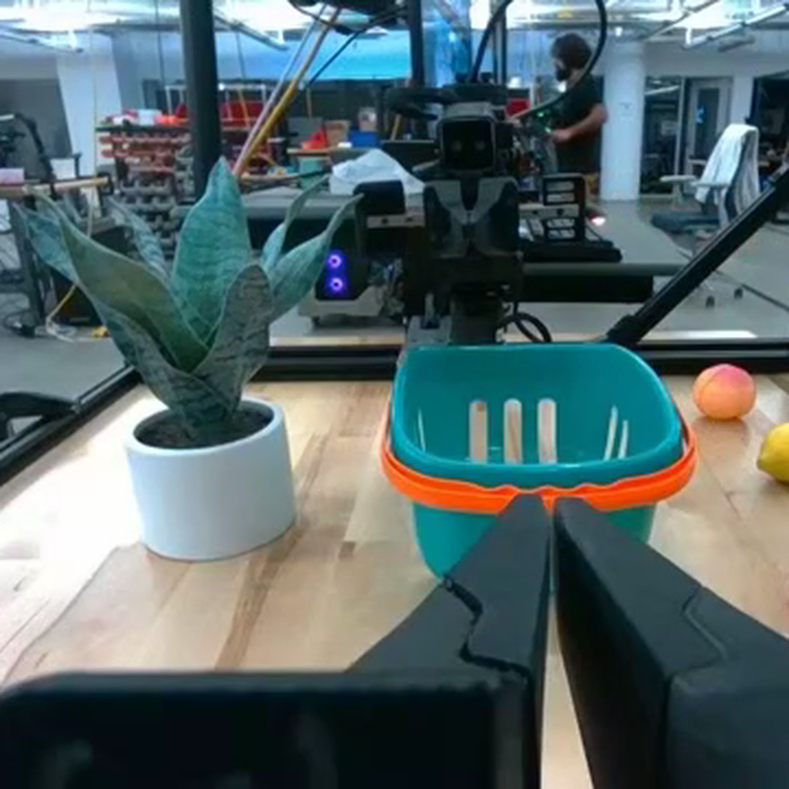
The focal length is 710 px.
### How broad is the red ball located at <724, 391>? Answer in metres. Answer in a sentence.
I'd say 0.052 meters.

### Can you tell how far the red ball located at <724, 391> is from the camera? Answer in metres. Tell me briefly.
0.623 meters from the camera.

